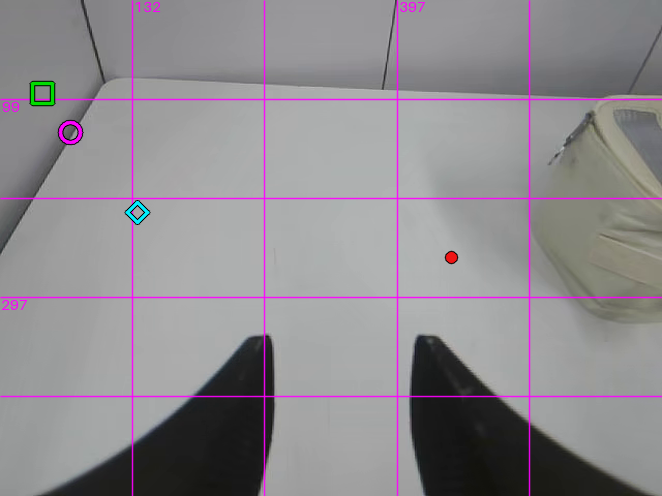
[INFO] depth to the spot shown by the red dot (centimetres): 41.5
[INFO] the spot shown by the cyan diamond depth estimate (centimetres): 42.4
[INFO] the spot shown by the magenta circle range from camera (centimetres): 52.0
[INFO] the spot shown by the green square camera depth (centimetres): 46.4
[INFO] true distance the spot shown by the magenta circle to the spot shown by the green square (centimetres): 6.1
